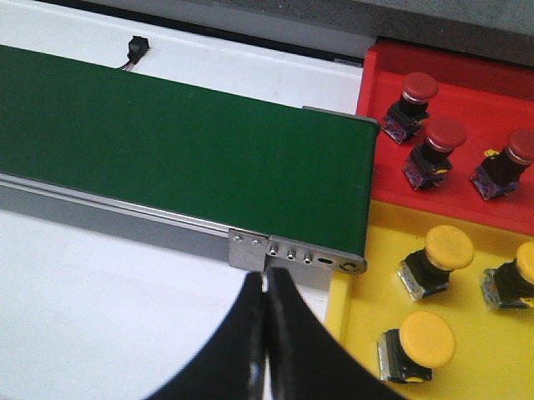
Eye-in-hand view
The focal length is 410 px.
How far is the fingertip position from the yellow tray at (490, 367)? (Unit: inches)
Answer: approx. 12.4 inches
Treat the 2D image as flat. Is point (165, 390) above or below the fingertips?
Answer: below
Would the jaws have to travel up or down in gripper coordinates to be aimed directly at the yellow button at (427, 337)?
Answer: down
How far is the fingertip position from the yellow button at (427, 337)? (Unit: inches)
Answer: approx. 8.2 inches
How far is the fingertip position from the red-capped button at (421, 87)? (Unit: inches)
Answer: approx. 14.7 inches
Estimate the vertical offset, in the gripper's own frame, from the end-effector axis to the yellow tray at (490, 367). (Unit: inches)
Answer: down: 7.4 inches
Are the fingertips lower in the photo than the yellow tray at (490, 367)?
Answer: no
